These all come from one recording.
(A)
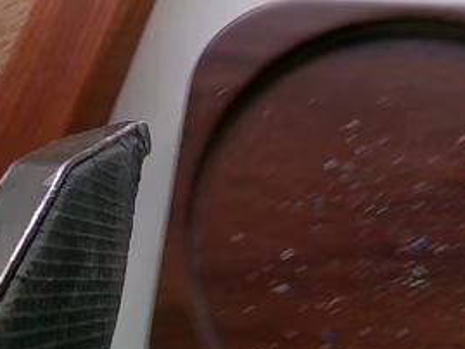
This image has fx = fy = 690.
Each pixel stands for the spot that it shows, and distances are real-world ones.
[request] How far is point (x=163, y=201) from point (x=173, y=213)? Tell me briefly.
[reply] 0.5 in
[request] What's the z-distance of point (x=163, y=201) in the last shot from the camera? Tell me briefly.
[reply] Estimated at 5.4 in.
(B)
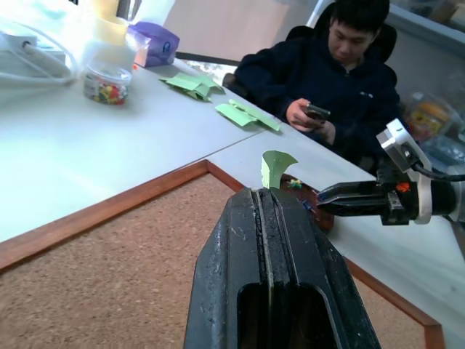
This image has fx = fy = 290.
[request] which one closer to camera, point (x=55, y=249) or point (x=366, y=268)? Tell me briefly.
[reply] That would be point (x=55, y=249).
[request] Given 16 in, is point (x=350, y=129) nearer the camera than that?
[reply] No.
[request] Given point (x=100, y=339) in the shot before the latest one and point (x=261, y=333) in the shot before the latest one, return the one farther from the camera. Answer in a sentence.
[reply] Point (x=261, y=333) in the shot before the latest one sits farther back.
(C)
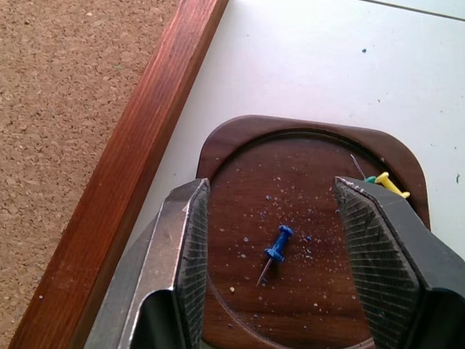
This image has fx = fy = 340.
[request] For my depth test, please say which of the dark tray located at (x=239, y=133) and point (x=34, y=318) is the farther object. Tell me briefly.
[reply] the dark tray located at (x=239, y=133)
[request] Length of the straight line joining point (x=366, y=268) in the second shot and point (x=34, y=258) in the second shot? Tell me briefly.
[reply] 12.0 in
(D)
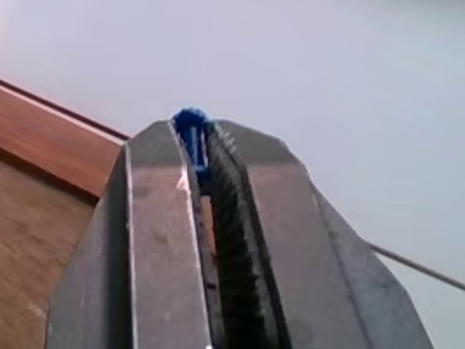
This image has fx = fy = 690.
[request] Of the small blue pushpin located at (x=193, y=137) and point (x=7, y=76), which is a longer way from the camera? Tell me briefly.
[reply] Point (x=7, y=76).
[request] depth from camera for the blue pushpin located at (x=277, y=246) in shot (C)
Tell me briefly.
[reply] Maybe 5.0 in.
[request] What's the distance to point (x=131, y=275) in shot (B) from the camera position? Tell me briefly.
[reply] Close to 7.6 in.
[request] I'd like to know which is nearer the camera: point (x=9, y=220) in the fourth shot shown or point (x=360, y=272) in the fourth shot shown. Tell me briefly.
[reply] Closer: point (x=360, y=272) in the fourth shot shown
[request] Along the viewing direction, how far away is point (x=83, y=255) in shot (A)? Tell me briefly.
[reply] It's 3.1 in away.
